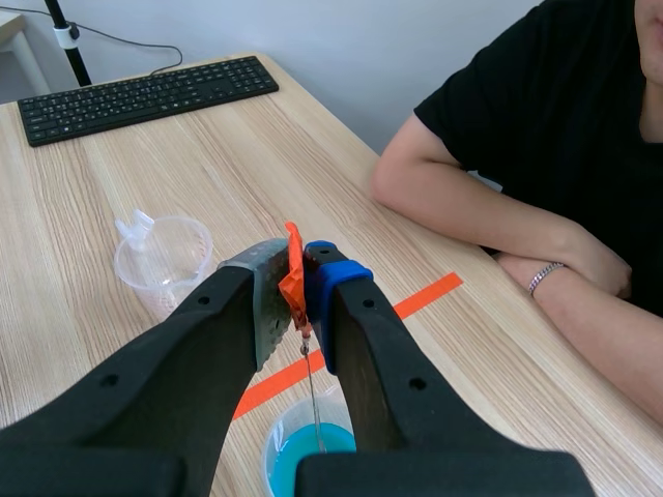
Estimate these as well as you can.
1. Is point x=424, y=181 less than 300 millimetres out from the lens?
Nope.
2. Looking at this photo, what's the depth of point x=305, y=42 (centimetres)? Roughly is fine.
82 centimetres.
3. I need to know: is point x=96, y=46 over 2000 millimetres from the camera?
Nope.
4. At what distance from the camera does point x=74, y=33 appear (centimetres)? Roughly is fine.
71 centimetres.
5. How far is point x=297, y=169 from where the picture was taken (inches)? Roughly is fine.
25 inches.
